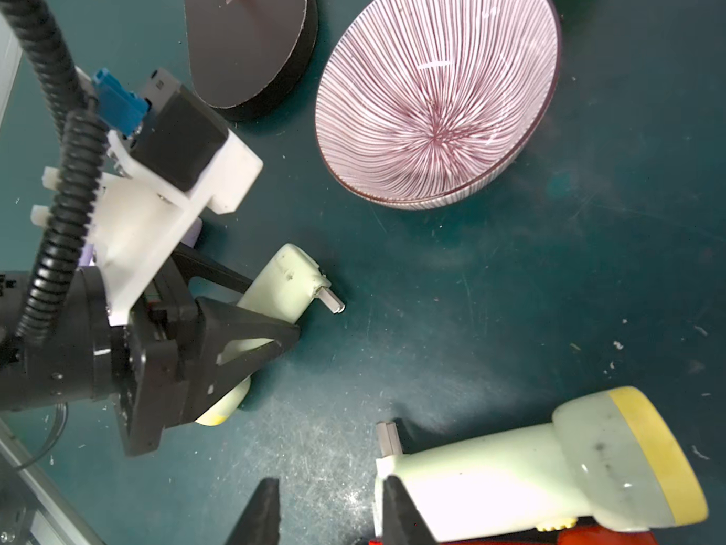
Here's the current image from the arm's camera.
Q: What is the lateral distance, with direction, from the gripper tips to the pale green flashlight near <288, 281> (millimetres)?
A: left by 24
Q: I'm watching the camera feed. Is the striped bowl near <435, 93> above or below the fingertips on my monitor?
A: above
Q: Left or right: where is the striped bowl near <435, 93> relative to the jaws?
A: right
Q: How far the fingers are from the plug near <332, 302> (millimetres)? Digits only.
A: 142
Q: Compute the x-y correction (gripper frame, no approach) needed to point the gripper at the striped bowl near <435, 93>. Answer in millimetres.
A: right by 64, then up by 95
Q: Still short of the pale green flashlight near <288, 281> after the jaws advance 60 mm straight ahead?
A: yes
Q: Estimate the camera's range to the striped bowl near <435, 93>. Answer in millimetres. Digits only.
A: 211
